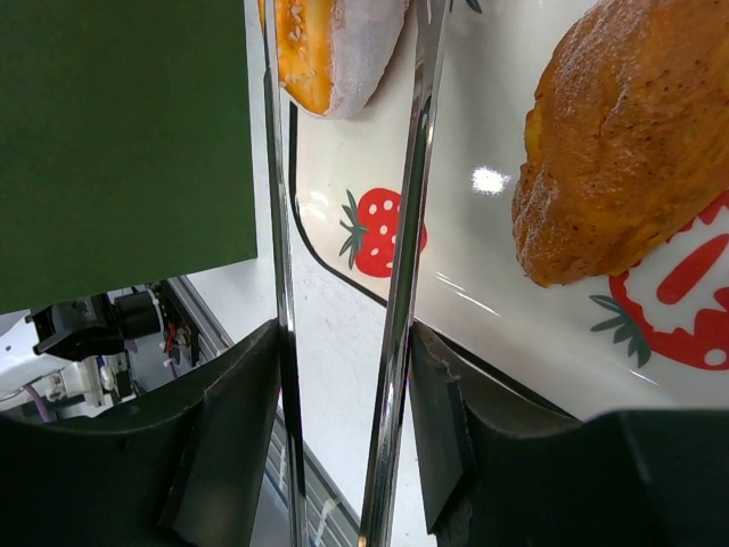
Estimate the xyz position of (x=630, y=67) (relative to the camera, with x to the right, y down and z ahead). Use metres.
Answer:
(0.064, -0.051, 0.106)

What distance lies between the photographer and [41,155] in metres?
0.244

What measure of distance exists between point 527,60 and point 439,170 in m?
0.056

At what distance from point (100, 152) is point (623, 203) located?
10.77 inches

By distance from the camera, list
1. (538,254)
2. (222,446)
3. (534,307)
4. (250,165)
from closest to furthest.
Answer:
(222,446), (538,254), (534,307), (250,165)

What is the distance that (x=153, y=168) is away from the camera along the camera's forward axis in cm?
28.6

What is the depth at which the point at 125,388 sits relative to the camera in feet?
3.754

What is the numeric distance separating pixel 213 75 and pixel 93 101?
75 mm

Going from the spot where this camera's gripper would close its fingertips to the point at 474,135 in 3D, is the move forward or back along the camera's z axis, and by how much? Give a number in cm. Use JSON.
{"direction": "forward", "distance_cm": 2.8}

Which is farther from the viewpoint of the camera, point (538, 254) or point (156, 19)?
point (156, 19)

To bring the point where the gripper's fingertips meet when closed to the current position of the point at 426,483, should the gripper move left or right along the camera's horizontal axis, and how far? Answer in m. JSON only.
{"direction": "right", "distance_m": 0.021}

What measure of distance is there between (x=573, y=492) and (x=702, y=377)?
12.2 cm

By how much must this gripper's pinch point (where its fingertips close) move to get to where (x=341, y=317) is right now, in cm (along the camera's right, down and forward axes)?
(-0.9, 0.7, 13.8)

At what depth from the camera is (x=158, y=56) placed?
26.4 cm

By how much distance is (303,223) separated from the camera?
10.49 inches

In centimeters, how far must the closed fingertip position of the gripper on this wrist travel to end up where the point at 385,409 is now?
3.0

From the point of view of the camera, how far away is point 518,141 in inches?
6.42

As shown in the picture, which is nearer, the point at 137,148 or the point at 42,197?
the point at 42,197

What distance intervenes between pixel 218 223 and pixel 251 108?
0.282 feet

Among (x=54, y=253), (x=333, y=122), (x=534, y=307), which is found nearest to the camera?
(x=534, y=307)

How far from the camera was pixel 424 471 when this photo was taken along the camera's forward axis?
0.110 meters

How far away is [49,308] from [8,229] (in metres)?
0.345

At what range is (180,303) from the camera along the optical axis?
1.905ft

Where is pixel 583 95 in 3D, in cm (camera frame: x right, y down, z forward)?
(5.9, -5.0, 11.9)

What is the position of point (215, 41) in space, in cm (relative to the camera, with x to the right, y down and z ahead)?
(-9.5, -15.3, 28.2)

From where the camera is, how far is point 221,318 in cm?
46.7

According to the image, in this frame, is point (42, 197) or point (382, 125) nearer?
point (382, 125)
